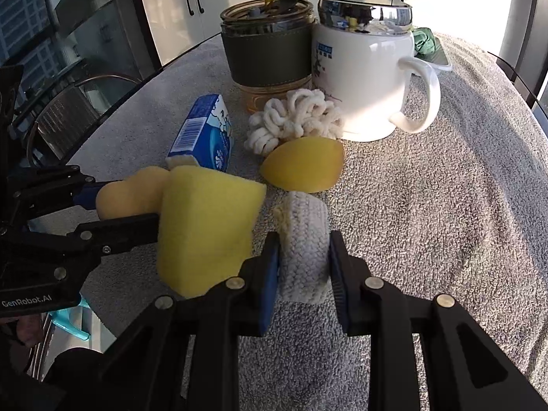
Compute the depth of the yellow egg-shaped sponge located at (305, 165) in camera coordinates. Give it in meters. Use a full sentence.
From the lens, the yellow egg-shaped sponge located at (305, 165) is about 0.152m away.
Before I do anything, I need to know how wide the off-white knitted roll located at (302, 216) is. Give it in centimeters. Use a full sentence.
A grasp on the off-white knitted roll located at (302, 216) requires a jaw opening of about 2.1cm.
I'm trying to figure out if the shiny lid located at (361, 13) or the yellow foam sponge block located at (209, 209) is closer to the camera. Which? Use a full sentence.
The nearer to the camera, of the shiny lid located at (361, 13) and the yellow foam sponge block located at (209, 209), is the yellow foam sponge block.
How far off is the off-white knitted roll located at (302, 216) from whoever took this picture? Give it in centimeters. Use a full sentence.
The depth of the off-white knitted roll located at (302, 216) is 11.0cm.
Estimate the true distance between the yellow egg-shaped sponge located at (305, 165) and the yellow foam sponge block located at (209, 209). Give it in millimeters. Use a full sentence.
The distance from the yellow egg-shaped sponge located at (305, 165) to the yellow foam sponge block located at (209, 209) is 70mm.
